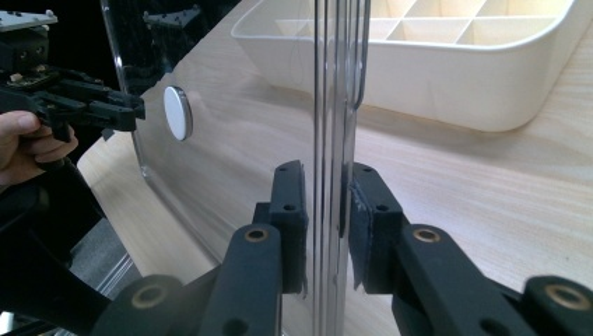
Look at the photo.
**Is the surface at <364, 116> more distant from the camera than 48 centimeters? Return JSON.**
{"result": false}

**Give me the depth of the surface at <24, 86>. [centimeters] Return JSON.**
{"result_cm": 28.4}

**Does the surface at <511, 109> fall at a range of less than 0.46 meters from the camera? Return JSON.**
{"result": true}

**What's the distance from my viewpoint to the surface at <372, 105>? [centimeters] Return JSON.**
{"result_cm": 26.9}

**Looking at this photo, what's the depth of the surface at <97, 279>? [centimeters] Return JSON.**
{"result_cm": 142.1}

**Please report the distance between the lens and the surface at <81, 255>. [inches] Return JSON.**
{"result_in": 62.6}

